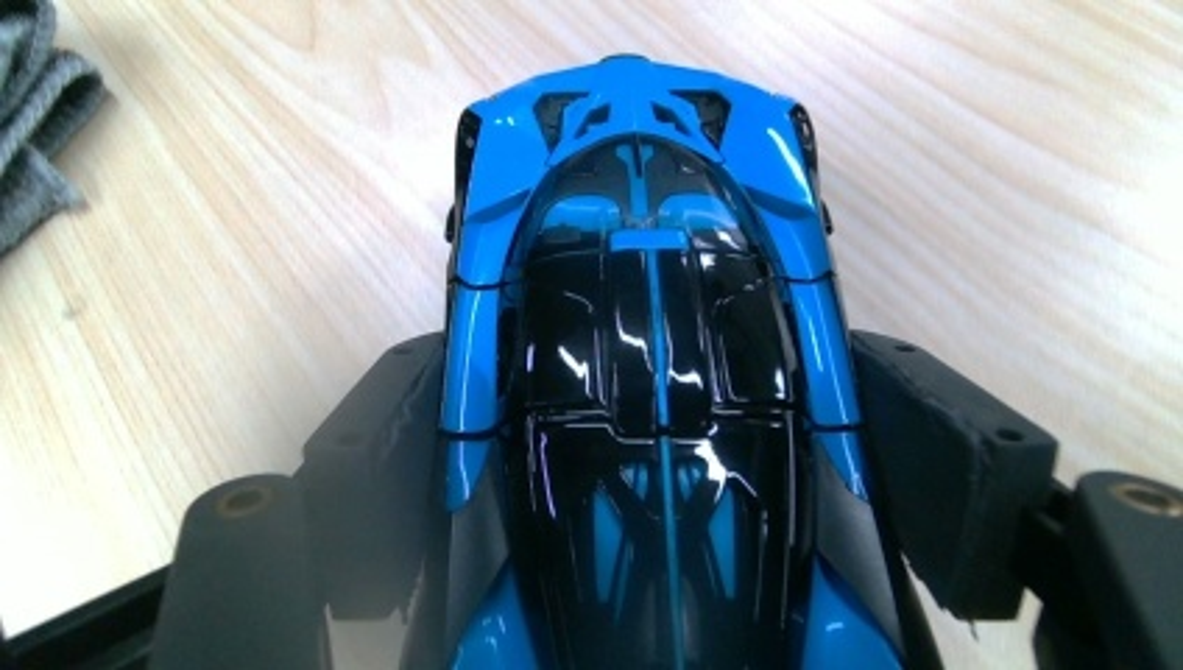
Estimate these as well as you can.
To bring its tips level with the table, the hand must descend 2 cm.
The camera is 12 cm above the table.
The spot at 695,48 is 0 cm above the table.
